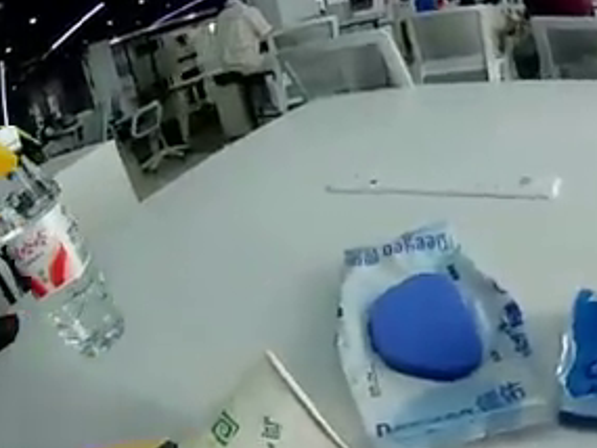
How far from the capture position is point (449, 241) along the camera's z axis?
0.38m

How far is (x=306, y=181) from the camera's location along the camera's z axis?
695mm

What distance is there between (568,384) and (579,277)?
0.14 metres

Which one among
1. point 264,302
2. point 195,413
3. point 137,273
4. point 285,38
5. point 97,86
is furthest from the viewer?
point 97,86

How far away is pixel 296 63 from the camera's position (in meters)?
1.37

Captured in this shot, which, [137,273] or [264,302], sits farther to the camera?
[137,273]

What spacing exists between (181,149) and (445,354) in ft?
15.34

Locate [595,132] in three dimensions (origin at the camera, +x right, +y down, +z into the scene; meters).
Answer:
(0.444, -0.151, 0.557)

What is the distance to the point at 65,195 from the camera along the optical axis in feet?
6.77

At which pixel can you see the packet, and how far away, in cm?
[443, 411], 23.7 cm

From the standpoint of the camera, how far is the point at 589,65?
914mm

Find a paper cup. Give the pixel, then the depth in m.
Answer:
(254, 442), 0.215 m

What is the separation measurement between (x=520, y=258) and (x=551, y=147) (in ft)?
0.93

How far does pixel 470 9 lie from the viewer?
2156mm

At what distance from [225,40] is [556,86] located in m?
3.63

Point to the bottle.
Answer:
(59, 269)

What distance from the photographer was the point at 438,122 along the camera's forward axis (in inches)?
30.88

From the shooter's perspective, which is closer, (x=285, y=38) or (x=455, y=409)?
(x=455, y=409)

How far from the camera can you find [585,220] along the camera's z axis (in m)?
0.37

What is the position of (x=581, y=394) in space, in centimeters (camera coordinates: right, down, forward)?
(15.3, 9.6, 19.6)
